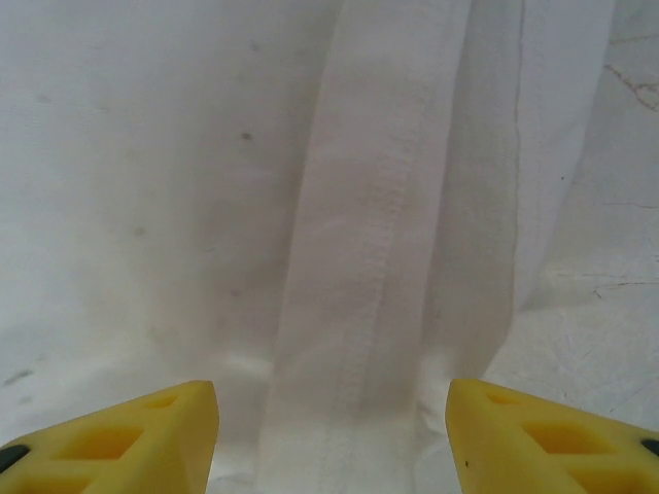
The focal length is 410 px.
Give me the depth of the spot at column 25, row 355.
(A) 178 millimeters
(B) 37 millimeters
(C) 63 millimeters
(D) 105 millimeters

D

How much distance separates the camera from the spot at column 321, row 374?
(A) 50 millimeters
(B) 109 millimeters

B

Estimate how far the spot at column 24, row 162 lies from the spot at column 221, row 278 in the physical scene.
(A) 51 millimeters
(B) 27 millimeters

A

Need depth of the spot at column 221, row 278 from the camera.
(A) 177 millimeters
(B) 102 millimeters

B

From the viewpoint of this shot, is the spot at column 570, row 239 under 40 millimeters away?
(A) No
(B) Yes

A

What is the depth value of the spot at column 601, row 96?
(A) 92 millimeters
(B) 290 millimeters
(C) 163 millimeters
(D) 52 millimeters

A

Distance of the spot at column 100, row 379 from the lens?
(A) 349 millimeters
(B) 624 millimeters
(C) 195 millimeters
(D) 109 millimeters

D

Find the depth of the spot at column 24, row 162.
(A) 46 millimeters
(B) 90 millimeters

B

